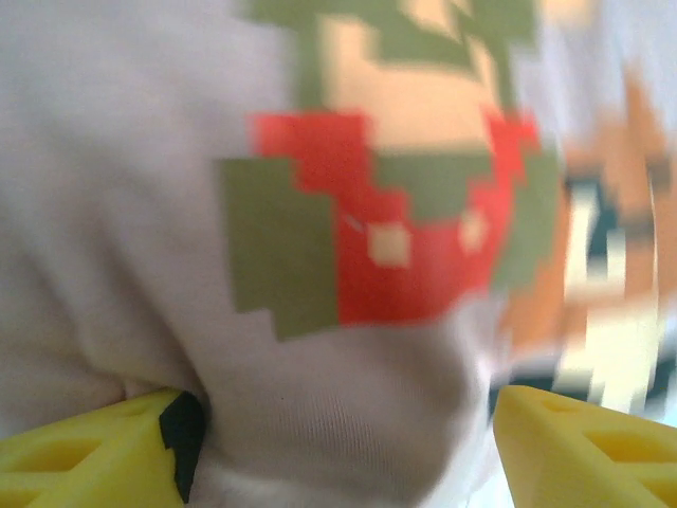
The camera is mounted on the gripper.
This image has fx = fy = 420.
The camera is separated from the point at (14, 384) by 2.9 in.
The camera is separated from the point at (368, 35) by 3.0 in.
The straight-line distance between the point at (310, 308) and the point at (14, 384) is 2.2 in.
